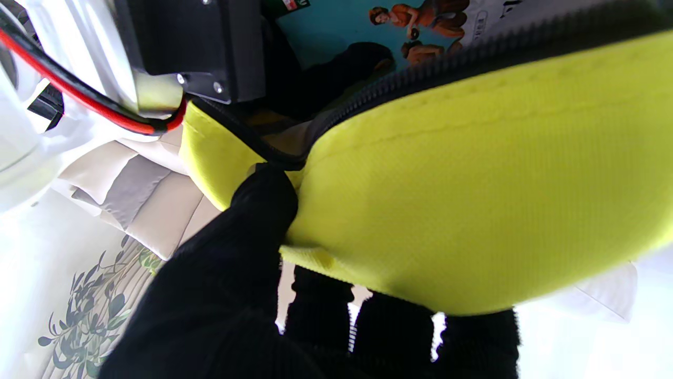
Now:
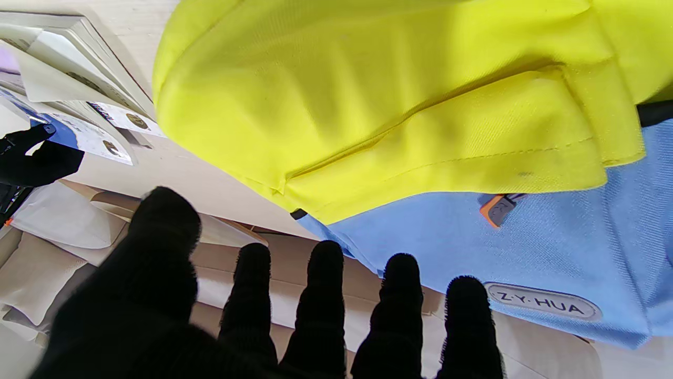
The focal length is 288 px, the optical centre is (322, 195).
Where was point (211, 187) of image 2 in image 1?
hidden
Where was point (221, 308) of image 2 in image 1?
hidden
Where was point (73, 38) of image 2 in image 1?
out of view
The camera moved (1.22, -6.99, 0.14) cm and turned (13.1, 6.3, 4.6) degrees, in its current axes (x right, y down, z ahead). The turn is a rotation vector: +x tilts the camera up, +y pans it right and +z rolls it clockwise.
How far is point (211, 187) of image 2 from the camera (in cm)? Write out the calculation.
In image 1: hidden, so can't triangulate
Estimated depth: about 50.9 cm
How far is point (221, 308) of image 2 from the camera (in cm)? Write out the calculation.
In image 1: hidden, so can't triangulate
Estimated depth: about 63.3 cm
